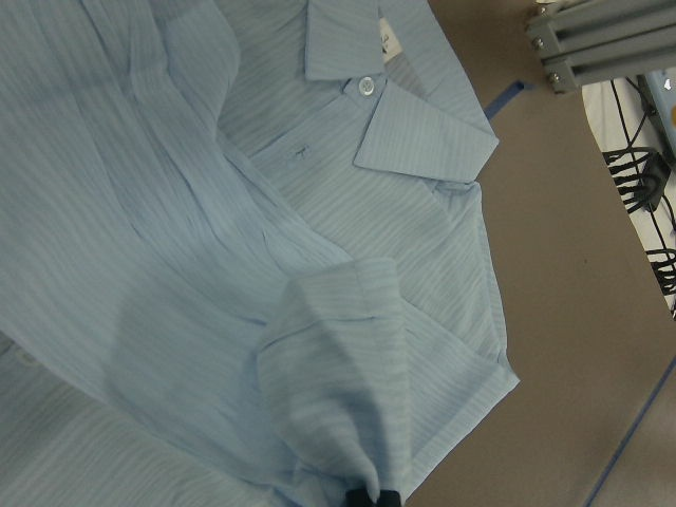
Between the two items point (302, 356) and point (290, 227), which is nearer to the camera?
point (302, 356)

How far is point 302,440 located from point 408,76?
257mm

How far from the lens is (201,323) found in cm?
27.2

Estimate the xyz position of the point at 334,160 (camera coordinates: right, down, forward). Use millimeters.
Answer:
(-3, -63, 319)

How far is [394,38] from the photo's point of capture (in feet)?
1.096

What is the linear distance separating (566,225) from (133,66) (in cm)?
37.5

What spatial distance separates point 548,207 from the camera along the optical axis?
1.418 ft

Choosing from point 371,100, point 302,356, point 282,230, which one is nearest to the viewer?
point 302,356

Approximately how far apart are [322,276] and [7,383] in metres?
0.164

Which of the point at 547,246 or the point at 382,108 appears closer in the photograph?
the point at 382,108

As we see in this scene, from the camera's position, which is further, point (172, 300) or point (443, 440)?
point (443, 440)

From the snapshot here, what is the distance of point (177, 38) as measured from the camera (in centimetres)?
26.4

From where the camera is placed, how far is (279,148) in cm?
29.8

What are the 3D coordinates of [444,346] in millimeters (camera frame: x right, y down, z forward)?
(82, 70, 381)

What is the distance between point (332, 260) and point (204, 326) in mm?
94

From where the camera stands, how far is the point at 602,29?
35.3cm

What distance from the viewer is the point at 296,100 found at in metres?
0.302

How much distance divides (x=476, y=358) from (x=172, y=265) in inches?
10.02

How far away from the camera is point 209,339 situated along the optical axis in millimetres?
274

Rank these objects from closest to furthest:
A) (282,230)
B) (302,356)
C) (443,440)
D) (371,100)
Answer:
(302,356) < (282,230) < (371,100) < (443,440)

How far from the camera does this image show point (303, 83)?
304 millimetres

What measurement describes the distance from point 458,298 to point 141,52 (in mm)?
274

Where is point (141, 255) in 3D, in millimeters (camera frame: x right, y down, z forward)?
(-103, -1, 257)
